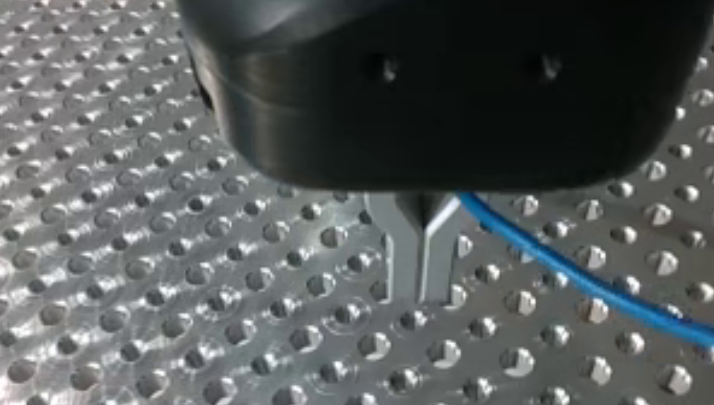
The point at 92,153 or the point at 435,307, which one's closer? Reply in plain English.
Going with the point at 435,307.
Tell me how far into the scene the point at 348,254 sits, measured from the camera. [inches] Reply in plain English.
Around 9.2 inches.
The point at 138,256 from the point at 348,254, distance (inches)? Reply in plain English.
Best guess: 2.7 inches.
